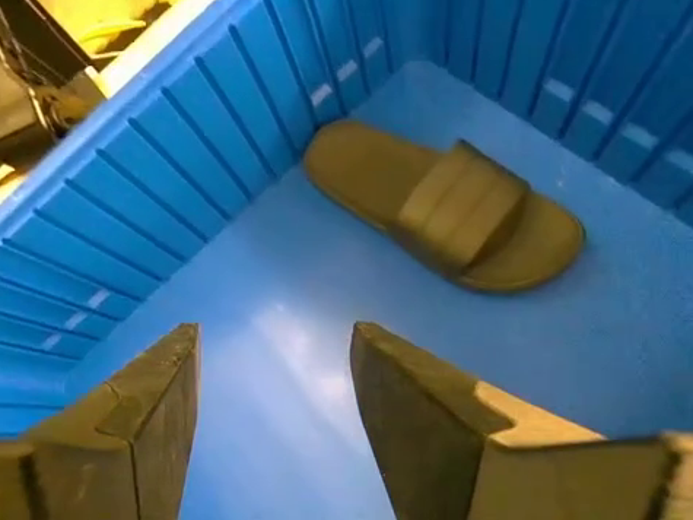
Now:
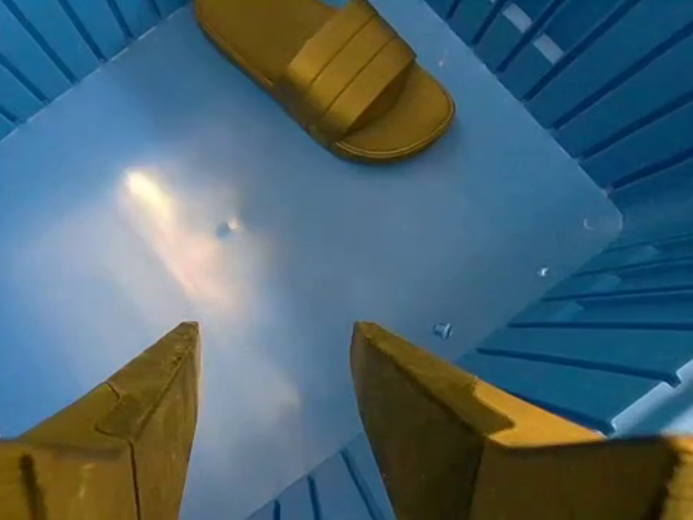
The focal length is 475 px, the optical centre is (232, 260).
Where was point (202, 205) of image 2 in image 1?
[329, 345]
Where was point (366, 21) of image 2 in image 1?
[470, 162]
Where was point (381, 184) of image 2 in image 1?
[514, 313]
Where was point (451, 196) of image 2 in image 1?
[600, 320]
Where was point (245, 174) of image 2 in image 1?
[369, 313]
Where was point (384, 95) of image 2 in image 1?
[501, 228]
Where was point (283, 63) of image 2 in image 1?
[395, 209]
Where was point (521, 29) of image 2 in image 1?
[647, 146]
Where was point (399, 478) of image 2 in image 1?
on the gripper
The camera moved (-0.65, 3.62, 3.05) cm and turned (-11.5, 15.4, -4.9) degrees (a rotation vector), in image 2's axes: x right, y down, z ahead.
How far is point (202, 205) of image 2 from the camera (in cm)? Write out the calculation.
Match in image 1: (329, 345)
Lens distortion: small
With the camera's turn undone = (329, 345) rotated by (11.5, -15.4, 4.9) degrees = (196, 250)
Disparity in y = 250 - 205 = 45 px
Pixels from centre = 250 - 260 = -10 px
Depth = (focal length · move down - pixels from centre · move ahead) / disparity = (475 · 3.62 - (-10) · 3.05) / 45 = (1719.5 - (-30.5)) / 45 = 1750 / 45 = 38.9 cm
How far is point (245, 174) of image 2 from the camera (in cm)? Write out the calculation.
Match in image 1: (369, 313)
Lens distortion: small
With the camera's turn undone = (369, 313) rotated by (11.5, -15.4, 4.9) degrees = (236, 222)
Disparity in y = 222 - 174 = 48 px
Pixels from centre = 222 - 260 = -38 px
Depth = (focal length · move down - pixels from centre · move ahead) / disparity = (475 · 3.62 - (-38) · 3.05) / 48 = (1719.5 - (-115.9)) / 48 = 1835.4 / 48 = 38.2 cm
